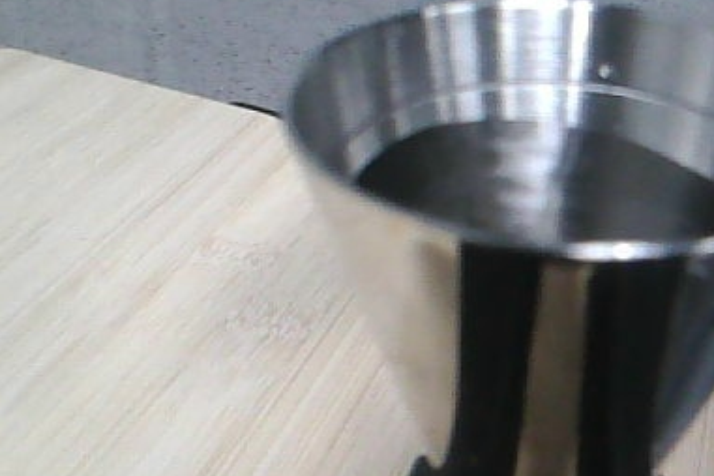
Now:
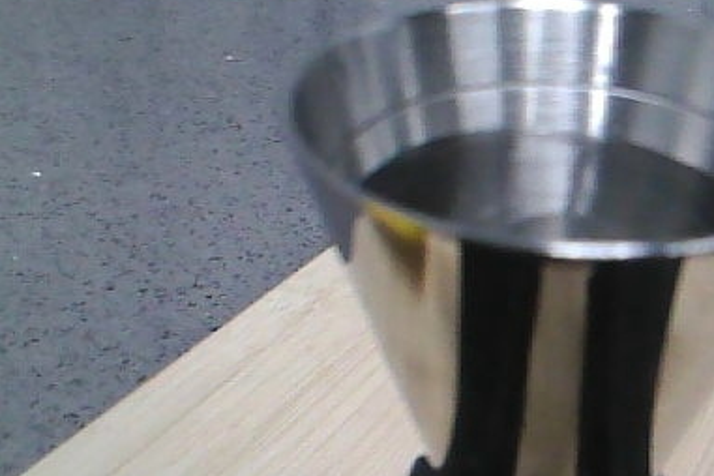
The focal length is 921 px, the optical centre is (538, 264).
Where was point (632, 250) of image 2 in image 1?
moved
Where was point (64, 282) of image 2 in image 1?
out of view
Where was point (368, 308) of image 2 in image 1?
moved
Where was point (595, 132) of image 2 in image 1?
moved
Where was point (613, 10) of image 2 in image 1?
moved
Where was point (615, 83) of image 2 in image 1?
moved
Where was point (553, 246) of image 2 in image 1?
moved
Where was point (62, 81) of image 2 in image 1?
out of view
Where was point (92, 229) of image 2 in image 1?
out of view
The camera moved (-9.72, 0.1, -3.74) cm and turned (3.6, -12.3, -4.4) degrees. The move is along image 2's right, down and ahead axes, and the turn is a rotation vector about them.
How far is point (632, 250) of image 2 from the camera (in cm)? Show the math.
Same point in image 1: it moved, so can't triangulate
Depth by eye ~ 6.5 cm
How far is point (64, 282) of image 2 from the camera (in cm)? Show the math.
Same point in image 1: out of view, so can't triangulate
Depth by eye ~ 30.0 cm
